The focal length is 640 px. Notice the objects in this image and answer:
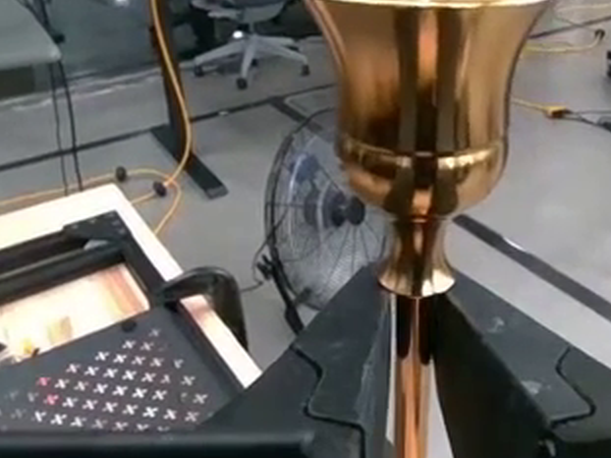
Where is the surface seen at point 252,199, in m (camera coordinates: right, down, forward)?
(-0.200, -0.118, 2.502)

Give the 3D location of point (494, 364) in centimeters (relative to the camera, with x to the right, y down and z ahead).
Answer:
(2.2, 1.5, 7.2)

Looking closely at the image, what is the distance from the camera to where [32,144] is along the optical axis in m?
3.036

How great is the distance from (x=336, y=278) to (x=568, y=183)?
1.235 meters

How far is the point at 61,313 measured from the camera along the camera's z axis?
633 millimetres

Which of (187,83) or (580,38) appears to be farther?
(580,38)

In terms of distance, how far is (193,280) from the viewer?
0.609 m

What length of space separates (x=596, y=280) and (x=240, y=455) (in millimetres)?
2098

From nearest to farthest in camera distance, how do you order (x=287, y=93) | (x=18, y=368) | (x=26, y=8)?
(x=18, y=368), (x=26, y=8), (x=287, y=93)

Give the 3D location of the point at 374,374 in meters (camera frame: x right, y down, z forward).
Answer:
(0.008, 0.016, 0.071)

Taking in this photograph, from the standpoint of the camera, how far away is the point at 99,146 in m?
2.979

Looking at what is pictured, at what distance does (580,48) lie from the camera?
12.451 ft

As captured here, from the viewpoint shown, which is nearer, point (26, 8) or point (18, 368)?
point (18, 368)

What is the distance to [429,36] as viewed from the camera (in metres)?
0.072

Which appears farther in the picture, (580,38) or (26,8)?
(580,38)

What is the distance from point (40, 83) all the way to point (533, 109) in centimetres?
265.1

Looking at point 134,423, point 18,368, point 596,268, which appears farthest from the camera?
point 596,268

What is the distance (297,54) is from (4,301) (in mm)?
3334

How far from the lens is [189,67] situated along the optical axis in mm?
3744

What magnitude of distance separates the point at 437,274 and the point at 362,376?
32mm

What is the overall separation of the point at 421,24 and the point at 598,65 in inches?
155.22

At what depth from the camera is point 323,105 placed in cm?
329.3

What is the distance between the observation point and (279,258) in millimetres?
1642
